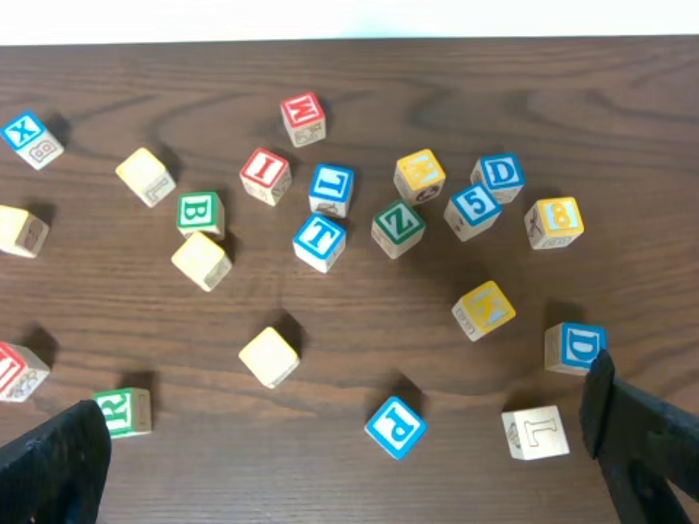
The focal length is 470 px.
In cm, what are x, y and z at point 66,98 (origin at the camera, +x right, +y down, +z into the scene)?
(-26.7, -15.5, 43.5)

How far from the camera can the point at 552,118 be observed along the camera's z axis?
1.422ft

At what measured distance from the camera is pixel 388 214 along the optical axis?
364mm

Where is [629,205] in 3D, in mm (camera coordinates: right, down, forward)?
(237, -47, 404)

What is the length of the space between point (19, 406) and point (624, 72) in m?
0.593

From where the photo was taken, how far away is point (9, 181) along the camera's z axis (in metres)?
0.405

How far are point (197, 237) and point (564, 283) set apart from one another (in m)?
0.289

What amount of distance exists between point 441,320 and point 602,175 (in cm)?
19.6

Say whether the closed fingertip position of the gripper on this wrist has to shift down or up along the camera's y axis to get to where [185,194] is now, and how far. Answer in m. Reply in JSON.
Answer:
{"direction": "up", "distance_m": 0.088}

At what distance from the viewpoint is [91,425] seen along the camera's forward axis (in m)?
0.088

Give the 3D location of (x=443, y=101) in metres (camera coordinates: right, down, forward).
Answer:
(0.087, -0.149, 0.438)

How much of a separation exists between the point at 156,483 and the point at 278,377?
11.4 cm

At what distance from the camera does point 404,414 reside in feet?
1.032

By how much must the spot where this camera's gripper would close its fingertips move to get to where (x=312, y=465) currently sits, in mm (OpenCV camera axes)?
(-23, 108, 236)

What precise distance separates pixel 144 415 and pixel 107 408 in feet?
0.089

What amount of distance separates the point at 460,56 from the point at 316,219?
0.762 ft

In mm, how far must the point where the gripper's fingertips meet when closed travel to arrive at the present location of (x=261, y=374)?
239

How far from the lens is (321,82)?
0.444 metres

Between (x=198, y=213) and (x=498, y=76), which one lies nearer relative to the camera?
(x=198, y=213)

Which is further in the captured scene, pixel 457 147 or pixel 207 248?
pixel 457 147

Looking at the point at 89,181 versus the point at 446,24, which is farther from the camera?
the point at 446,24

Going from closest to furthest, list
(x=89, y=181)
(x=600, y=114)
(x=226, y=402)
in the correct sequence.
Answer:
1. (x=226, y=402)
2. (x=89, y=181)
3. (x=600, y=114)

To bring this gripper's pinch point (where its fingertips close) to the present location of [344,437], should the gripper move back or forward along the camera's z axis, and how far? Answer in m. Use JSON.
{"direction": "forward", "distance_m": 0.243}

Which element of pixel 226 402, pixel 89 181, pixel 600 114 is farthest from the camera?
pixel 600 114

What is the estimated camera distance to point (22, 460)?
7.0 cm

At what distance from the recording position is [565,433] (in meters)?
0.341

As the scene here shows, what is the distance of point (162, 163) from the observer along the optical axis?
0.412 m
